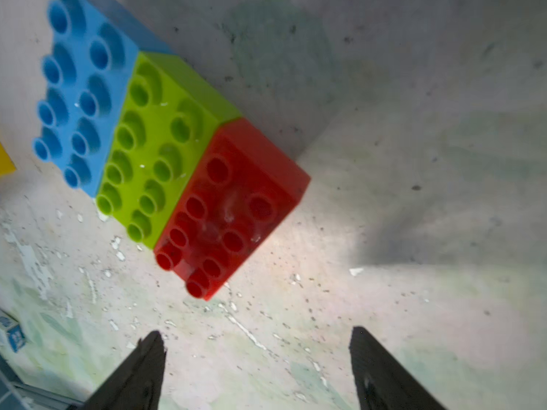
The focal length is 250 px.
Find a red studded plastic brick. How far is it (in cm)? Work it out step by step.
Pixel: (246, 186)
Opposite edges: (189, 181), (259, 243)
Apparent size = √((259 − 189)² + (243 − 181)²) = 94 px
Real size ≈ 3.0 cm
Distance = focal length × real size ÷ apparent size = 250 × 3.0 ÷ 94 = 8.0 cm
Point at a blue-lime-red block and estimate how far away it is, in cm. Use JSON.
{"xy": [100, 37], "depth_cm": 7.4}
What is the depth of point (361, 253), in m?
0.112
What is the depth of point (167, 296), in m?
0.182
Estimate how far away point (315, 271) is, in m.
0.125
